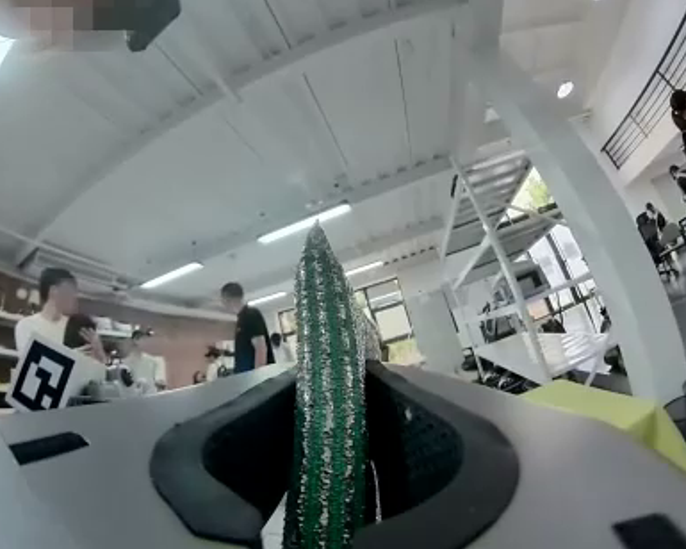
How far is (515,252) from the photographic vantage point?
2.24m

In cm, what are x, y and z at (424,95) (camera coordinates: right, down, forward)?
(78.2, -164.6, 210.6)

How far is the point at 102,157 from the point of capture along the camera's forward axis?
178.4 cm

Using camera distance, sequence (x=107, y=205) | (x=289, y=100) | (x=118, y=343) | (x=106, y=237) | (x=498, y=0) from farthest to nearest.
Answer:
(x=118, y=343), (x=106, y=237), (x=107, y=205), (x=289, y=100), (x=498, y=0)

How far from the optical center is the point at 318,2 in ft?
3.81

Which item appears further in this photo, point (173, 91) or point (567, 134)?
point (173, 91)

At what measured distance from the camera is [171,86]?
4.730 ft

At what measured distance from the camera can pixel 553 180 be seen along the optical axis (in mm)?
1270

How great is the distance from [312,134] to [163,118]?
1.33 metres

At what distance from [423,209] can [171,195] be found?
12.560 feet

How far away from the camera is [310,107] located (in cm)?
198.9

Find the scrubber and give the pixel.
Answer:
(319, 366)

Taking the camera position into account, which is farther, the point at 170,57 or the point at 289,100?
the point at 289,100

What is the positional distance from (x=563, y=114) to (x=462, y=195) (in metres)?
0.87

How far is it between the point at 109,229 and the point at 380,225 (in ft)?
13.66

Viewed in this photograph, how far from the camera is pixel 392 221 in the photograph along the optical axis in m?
4.66

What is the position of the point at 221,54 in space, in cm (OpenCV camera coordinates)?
(-82.5, -145.2, 134.0)

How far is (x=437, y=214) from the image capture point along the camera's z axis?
191.83 inches
